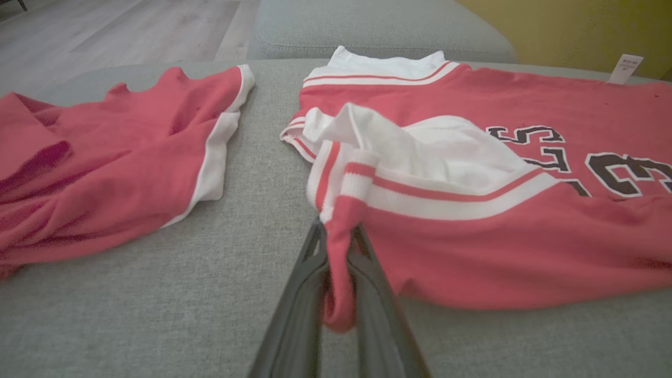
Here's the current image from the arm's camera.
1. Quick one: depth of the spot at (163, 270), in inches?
4.9
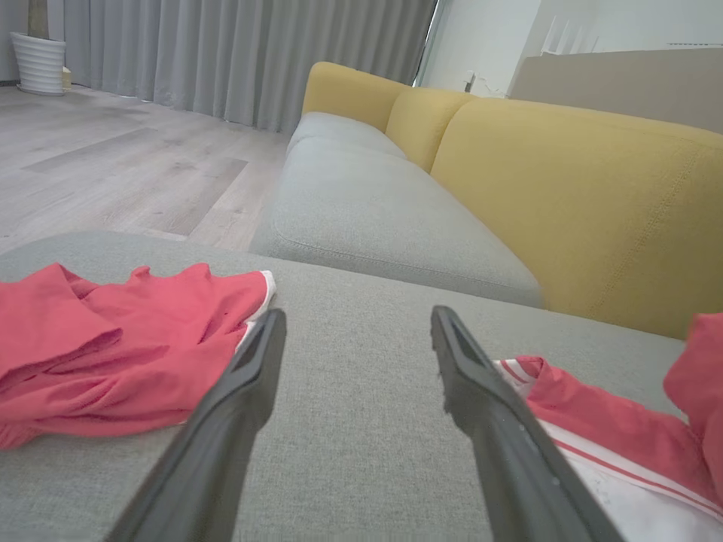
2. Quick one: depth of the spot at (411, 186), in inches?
41.2
